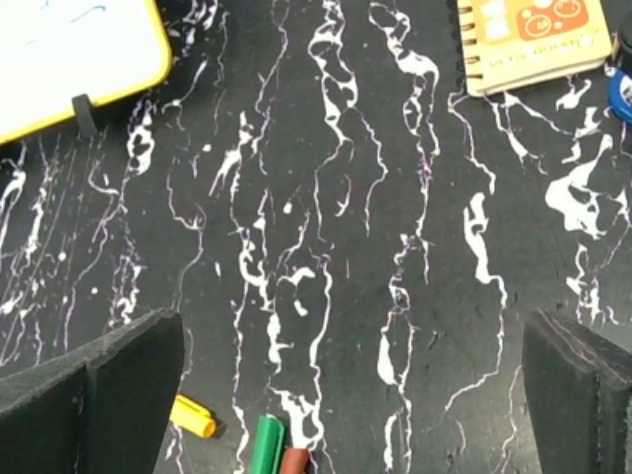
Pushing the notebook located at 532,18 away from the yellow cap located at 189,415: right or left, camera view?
right
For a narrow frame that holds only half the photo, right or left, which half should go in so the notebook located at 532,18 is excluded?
left
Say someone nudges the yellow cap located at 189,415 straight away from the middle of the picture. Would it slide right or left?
left
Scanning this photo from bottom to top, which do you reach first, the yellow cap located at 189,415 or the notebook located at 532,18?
the yellow cap
